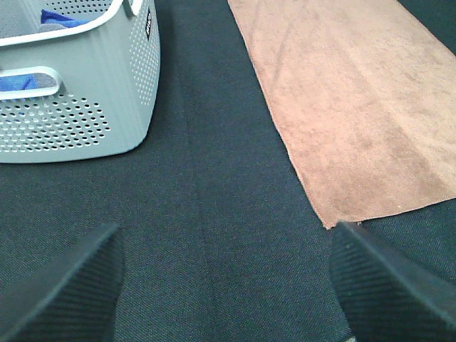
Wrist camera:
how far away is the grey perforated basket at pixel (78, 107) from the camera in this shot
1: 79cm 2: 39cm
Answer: 2
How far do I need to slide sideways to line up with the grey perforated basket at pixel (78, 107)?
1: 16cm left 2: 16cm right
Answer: 1
